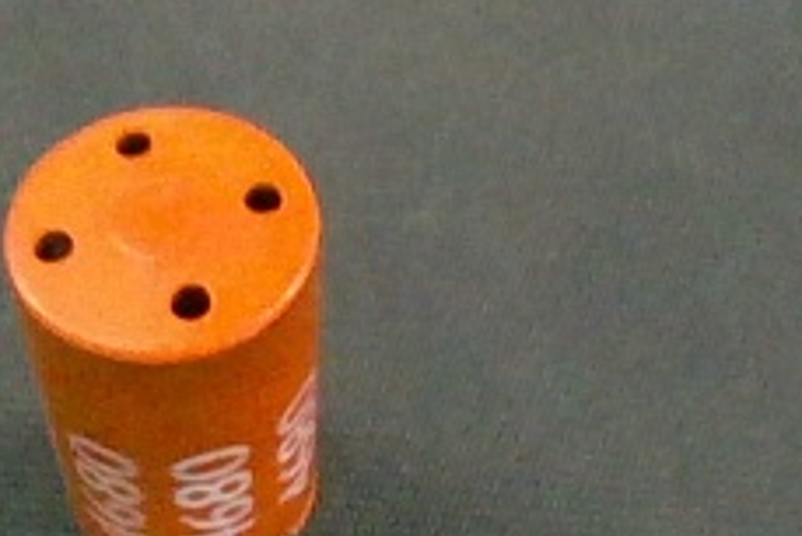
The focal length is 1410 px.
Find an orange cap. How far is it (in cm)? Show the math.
Location: (162, 232)
Opposite edges: (29, 346), (316, 346)
Apparent size = 316 - 29 = 287 px
True size ≈ 4.0 cm
Distance = focal length * true size / apparent size = 1410 * 4.0 / 287 = 19.7 cm
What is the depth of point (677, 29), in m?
0.340
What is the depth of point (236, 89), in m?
0.322
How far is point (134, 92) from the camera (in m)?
0.320
